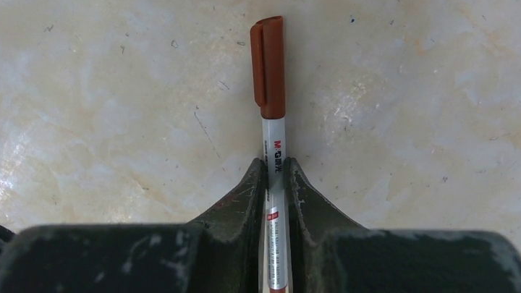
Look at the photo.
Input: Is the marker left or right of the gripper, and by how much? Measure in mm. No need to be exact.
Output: The side-to-side move that centers the gripper on the marker is 3 millimetres left.
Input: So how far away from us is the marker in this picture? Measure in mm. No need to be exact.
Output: The scene depth at the marker is 123 millimetres.
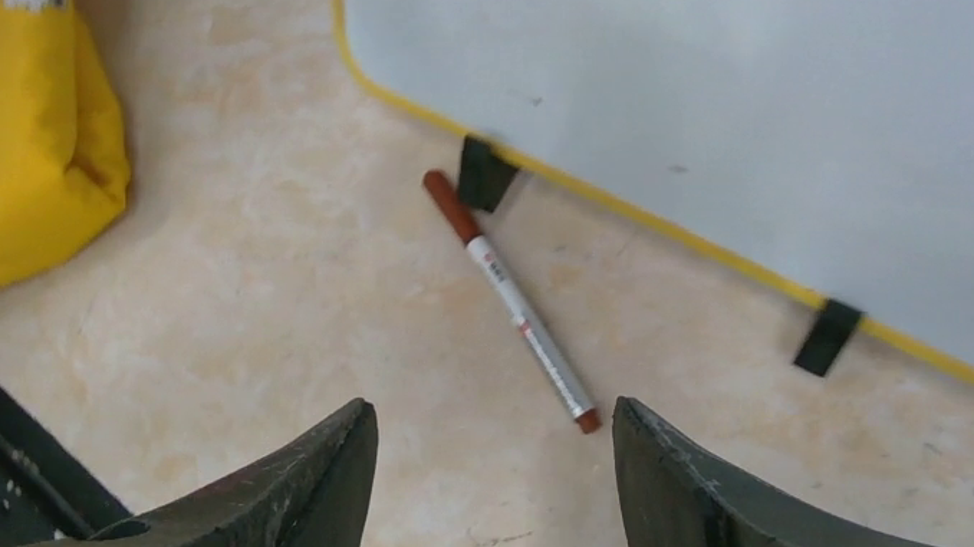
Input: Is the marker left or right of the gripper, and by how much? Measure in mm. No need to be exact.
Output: The side-to-side move that centers the gripper on the marker is 11 millimetres right.
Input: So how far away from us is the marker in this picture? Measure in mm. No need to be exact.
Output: The scene depth at the marker is 271 millimetres.
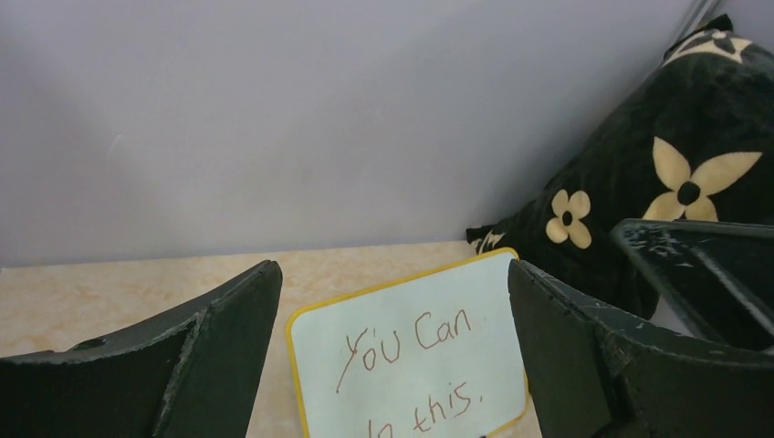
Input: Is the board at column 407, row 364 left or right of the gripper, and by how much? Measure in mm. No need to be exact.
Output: The side-to-side move that centers the gripper on the board is 18 millimetres right.
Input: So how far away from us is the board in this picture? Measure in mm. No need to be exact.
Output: The scene depth at the board is 507 millimetres.
